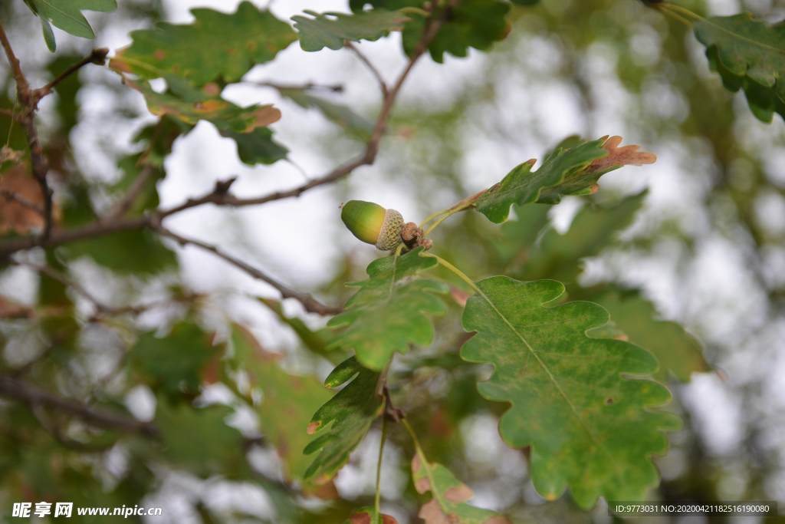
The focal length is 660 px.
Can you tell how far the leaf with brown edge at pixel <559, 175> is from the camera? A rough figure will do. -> Approximately 193 millimetres.
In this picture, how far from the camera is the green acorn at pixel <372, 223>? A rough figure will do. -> 231 millimetres or so.
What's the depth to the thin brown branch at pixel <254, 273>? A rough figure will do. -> Around 300 millimetres.
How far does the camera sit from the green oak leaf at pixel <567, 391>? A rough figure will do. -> That's 193 millimetres.
